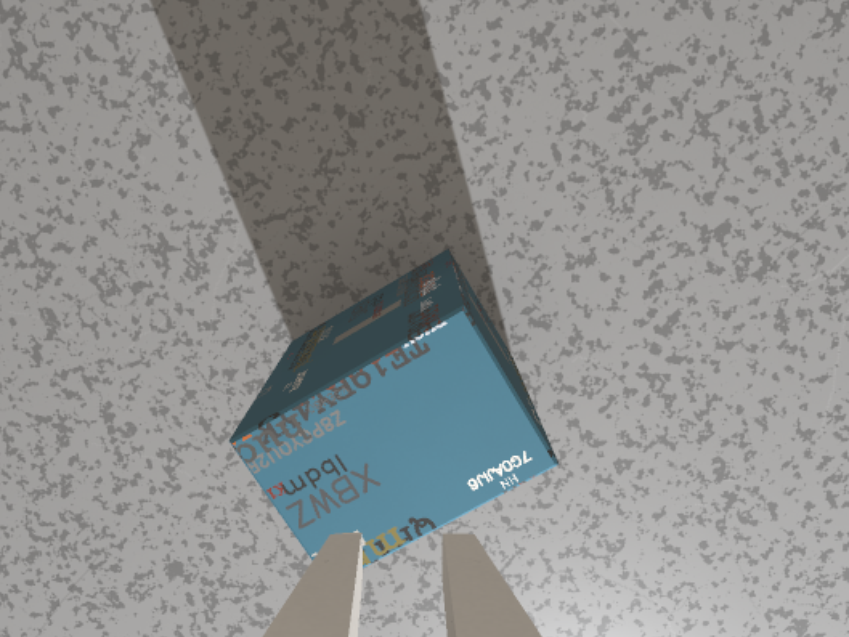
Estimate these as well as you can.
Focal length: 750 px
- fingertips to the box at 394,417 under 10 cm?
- yes
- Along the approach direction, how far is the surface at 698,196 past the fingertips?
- 15.9 cm
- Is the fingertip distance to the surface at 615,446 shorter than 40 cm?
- yes
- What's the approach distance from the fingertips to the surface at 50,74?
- 16.2 cm
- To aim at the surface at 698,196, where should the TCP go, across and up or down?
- right by 9.6 cm, up by 3.9 cm
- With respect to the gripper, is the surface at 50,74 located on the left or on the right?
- left
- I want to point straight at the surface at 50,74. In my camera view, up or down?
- up
